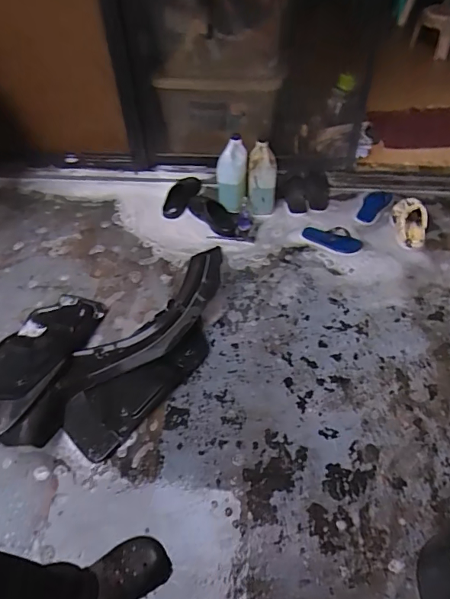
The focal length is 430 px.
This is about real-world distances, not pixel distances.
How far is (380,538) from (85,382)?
94.4 cm

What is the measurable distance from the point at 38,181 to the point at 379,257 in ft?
5.663

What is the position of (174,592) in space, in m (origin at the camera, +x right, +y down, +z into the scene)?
(-0.118, 0.680, 0.995)

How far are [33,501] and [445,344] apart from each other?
4.308 feet

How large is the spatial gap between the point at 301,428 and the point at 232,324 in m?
0.444

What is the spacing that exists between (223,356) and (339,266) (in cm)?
58.5

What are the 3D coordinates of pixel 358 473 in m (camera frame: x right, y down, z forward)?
(0.358, 0.469, 1.153)

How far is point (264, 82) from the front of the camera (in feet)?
6.248

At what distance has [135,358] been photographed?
1.415 metres

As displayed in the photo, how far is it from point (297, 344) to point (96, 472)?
0.725 m

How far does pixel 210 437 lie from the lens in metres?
1.245

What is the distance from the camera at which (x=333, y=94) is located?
193.0cm

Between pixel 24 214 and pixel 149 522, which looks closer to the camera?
pixel 149 522

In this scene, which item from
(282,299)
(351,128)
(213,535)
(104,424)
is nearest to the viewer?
(213,535)

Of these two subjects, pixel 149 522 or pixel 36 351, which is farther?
pixel 36 351

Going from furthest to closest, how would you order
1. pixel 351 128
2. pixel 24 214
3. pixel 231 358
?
pixel 24 214 > pixel 351 128 > pixel 231 358

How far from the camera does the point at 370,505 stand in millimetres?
1099

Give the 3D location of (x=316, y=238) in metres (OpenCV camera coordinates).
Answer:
(0.372, -0.246, 1.737)

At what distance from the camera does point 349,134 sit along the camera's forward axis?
186.1 centimetres

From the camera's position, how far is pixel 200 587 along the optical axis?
99.6 centimetres

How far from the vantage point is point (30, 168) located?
2251 mm

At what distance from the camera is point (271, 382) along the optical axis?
135.4 cm

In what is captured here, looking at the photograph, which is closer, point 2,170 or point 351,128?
point 351,128
